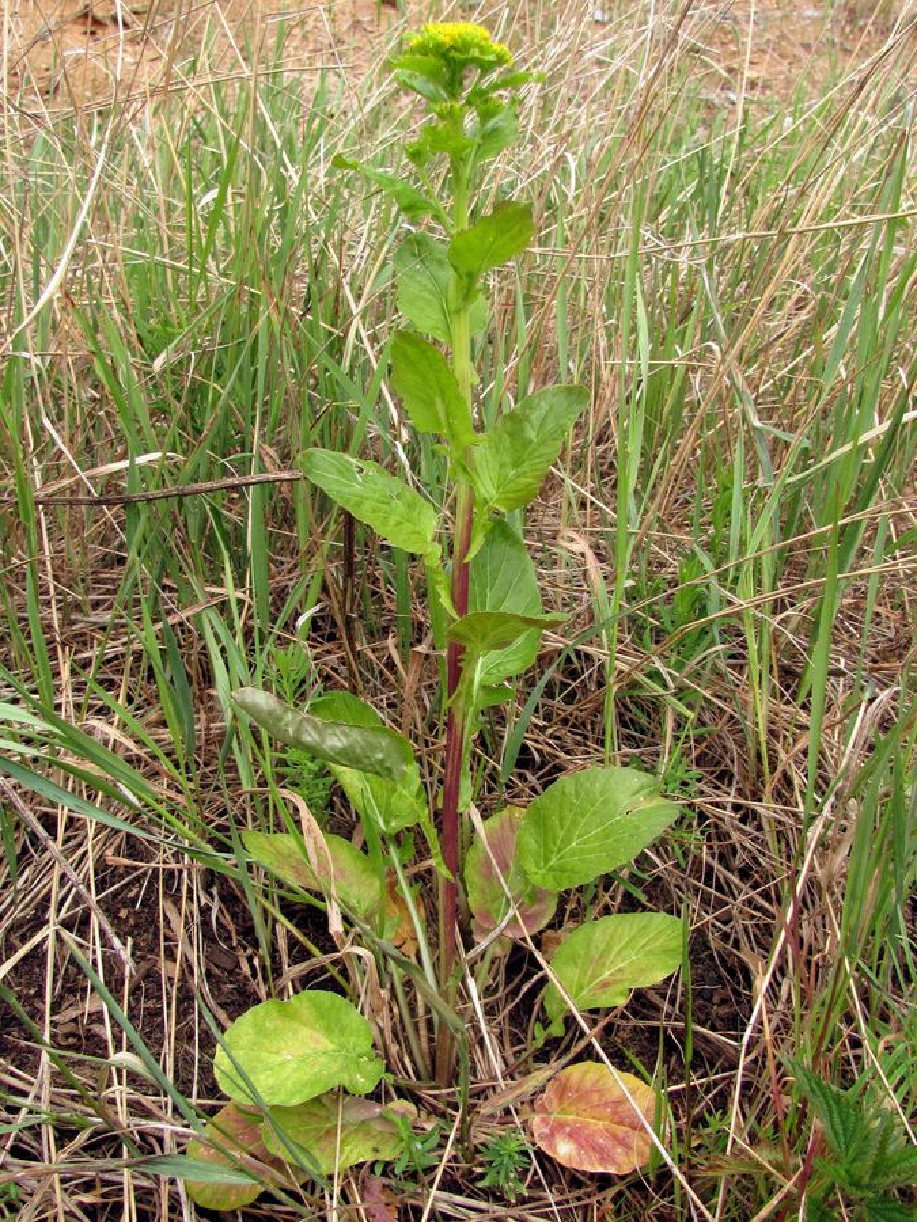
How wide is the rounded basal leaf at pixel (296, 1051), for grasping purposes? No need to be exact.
4 cm
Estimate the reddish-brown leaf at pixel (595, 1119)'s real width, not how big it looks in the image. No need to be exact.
4 cm
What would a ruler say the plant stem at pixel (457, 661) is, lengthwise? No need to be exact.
38 cm
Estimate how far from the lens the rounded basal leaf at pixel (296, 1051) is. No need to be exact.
57 cm
